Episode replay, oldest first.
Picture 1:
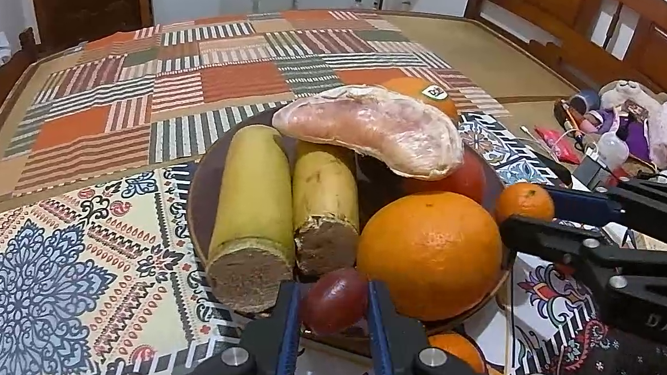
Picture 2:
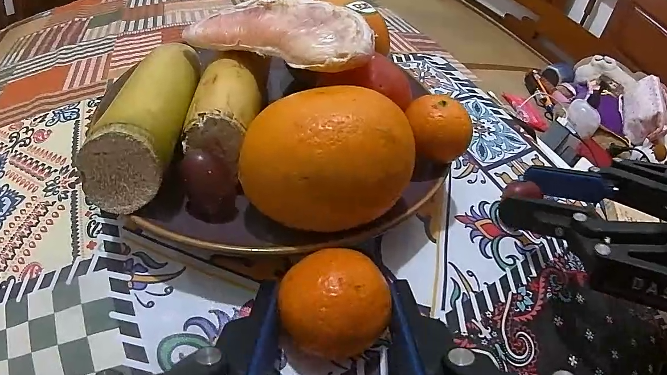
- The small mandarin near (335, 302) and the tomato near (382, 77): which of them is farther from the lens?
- the tomato
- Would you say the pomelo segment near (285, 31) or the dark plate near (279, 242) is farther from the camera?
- the pomelo segment
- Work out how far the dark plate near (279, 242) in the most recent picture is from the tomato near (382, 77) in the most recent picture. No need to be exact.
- approx. 3 inches
